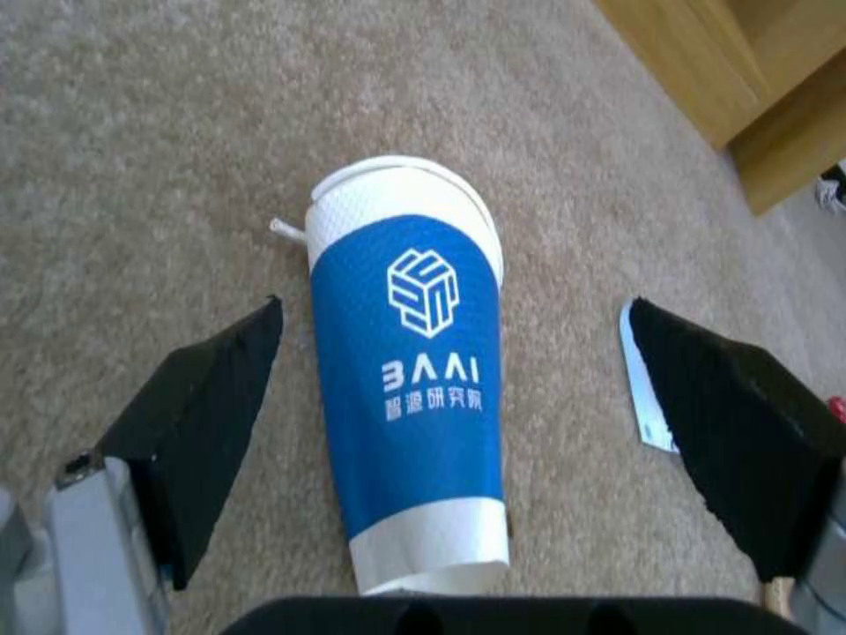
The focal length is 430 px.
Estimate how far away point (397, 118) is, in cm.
28.1
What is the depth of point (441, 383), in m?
0.16
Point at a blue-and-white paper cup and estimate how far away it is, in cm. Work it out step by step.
Position in the image: (401, 236)
Edge pixels: (322, 385), (500, 367)
Span in pixels = sqrt((500 - 322)^2 + (385 - 367)^2) = 179 px
Physical span: about 7.4 cm
Depth = focal length * physical span / span in pixels = 430 * 7.4 / 179 = 17.8 cm
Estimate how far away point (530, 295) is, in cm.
29.6
